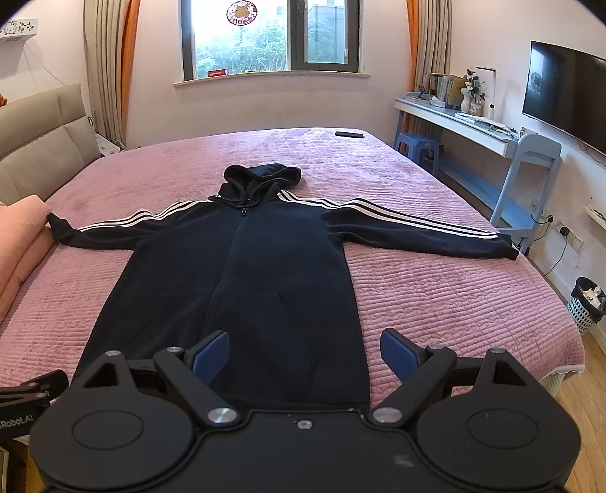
Q: What's the z-distance of the spot at pixel column 98, row 112 from the camera? Give it in meters. Number only.
A: 1.63
Q: If I'm looking through this camera, how far away is the spot at pixel column 278, row 145? Give it in meters. Number only.
A: 1.27
Q: Work out how far the spot at pixel column 105, row 93 is from the spot at pixel column 444, row 79. Give it in meters. Number only.
A: 2.85
Q: Depth estimate for the spot at pixel column 444, row 79, please. Give it in meters. Number only.
A: 1.79
Q: What's the depth of the spot at pixel column 352, row 96 in this frame? Give it in meters. Number only.
A: 2.09
Q: Which one is more in the foreground, the spot at pixel column 117, row 434 or the spot at pixel column 206, row 132?
A: spot at pixel column 117, row 434
